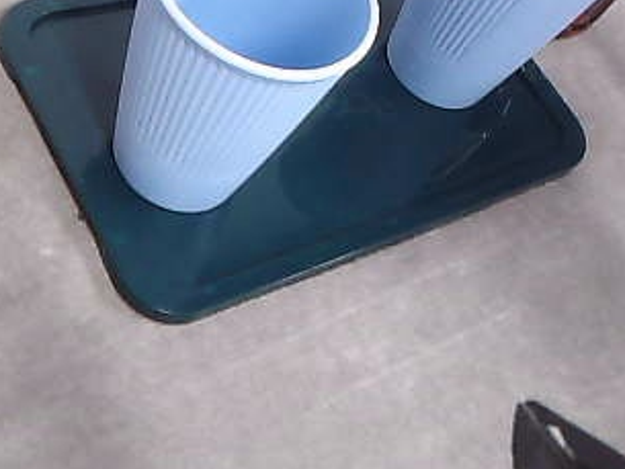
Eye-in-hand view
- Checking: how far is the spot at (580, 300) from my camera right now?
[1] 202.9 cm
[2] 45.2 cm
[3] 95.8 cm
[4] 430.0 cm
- [2] 45.2 cm
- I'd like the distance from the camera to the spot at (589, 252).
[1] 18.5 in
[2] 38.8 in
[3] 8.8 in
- [1] 18.5 in
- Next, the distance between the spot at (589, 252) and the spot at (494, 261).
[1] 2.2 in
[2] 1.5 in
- [1] 2.2 in
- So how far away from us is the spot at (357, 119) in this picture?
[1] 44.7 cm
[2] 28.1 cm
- [1] 44.7 cm
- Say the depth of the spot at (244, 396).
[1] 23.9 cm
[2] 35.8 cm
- [2] 35.8 cm
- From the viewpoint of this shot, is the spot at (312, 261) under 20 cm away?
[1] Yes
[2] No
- [2] No
